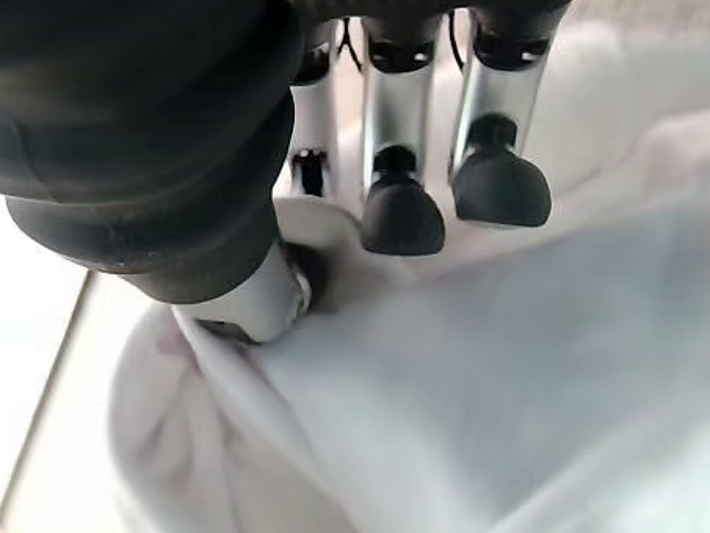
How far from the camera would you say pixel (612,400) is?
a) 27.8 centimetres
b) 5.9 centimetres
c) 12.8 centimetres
c)
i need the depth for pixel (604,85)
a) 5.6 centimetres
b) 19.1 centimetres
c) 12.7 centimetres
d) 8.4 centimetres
b)
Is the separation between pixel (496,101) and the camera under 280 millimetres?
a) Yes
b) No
a)
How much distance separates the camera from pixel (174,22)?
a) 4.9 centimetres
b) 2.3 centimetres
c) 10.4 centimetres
a)
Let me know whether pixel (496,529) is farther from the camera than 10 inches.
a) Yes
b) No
b)
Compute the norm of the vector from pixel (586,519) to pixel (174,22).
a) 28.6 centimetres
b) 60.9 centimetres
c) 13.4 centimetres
c)
